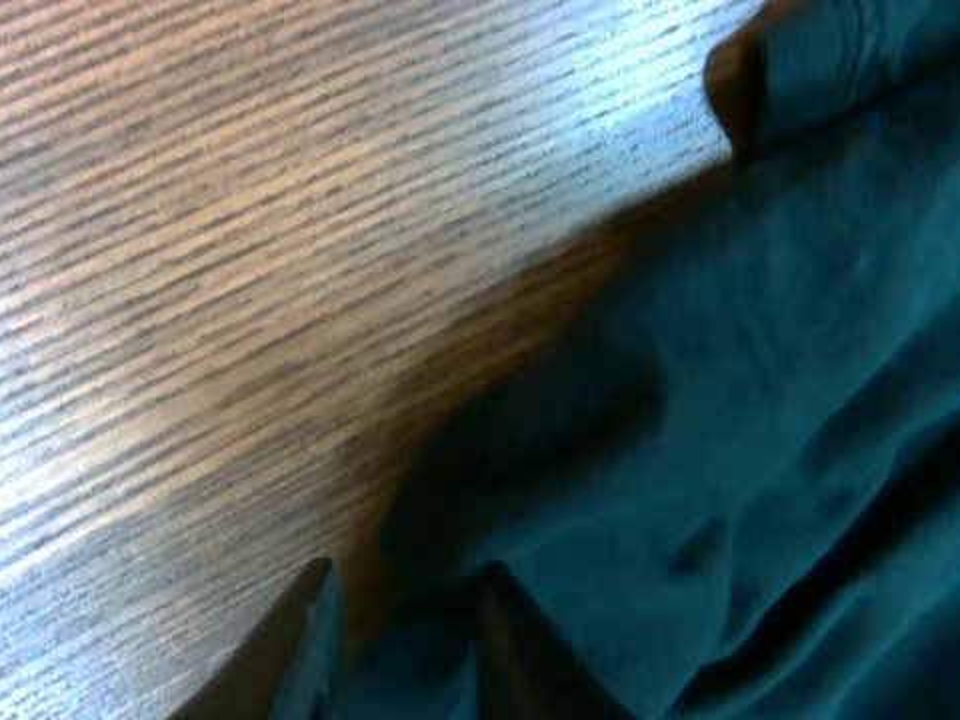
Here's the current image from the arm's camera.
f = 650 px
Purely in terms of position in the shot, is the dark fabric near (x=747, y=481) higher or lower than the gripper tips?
In the shot, the dark fabric near (x=747, y=481) appears higher than the gripper tips.

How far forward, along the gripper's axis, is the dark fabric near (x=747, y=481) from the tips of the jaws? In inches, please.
I'd say 1.4 inches.

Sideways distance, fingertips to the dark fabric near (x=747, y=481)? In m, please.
Roughly 0.068 metres to the right for the dark fabric near (x=747, y=481).

